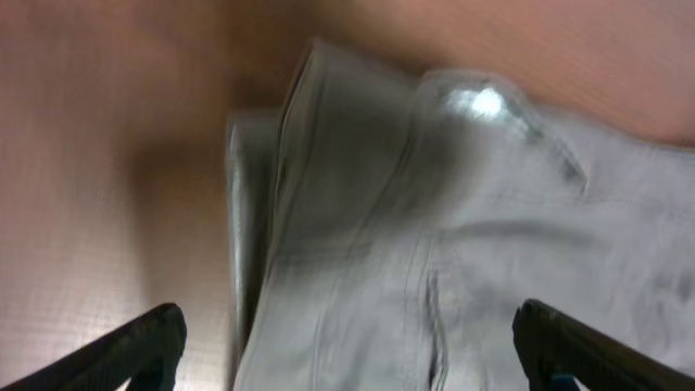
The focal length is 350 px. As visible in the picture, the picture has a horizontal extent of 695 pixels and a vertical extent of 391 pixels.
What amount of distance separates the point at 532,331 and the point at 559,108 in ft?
0.763

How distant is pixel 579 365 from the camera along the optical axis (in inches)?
2.78

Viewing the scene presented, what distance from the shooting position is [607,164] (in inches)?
11.18

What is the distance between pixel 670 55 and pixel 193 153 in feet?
1.390

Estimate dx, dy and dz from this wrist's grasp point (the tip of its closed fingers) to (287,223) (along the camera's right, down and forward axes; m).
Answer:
(-0.031, -0.020, 0.082)

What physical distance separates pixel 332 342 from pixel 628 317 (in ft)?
0.884

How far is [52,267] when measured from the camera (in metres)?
0.139

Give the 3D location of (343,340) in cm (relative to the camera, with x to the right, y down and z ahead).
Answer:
(-0.4, 7.8, 18.9)

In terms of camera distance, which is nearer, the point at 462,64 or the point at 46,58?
the point at 46,58

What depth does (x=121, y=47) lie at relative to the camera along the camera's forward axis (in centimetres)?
15.0

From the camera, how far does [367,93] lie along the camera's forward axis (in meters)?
0.195

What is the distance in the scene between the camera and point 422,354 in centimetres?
21.0

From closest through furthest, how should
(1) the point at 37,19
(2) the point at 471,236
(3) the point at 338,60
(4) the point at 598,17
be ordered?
(1) the point at 37,19
(3) the point at 338,60
(2) the point at 471,236
(4) the point at 598,17

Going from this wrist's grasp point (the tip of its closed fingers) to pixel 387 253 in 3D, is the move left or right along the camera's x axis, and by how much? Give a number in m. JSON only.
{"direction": "right", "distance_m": 0.022}

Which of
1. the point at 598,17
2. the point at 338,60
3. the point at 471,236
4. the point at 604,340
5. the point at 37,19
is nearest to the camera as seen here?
the point at 604,340

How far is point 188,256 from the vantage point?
0.524ft

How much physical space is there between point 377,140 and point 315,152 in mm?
38

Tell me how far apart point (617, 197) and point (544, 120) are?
10.6cm

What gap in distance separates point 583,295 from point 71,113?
1.127 ft

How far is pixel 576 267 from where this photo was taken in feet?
0.886

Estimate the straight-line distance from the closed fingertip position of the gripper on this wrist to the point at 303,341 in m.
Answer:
0.097

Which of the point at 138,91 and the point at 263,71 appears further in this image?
the point at 263,71

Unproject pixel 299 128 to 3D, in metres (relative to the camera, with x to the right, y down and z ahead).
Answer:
(-0.026, -0.034, 0.179)

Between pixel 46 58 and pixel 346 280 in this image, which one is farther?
pixel 346 280

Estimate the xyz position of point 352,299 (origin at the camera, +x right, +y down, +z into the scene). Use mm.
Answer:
(1, 56, 191)

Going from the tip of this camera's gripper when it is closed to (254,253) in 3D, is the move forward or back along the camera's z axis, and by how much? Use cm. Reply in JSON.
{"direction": "forward", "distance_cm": 7.6}

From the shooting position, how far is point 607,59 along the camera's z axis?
0.289 metres
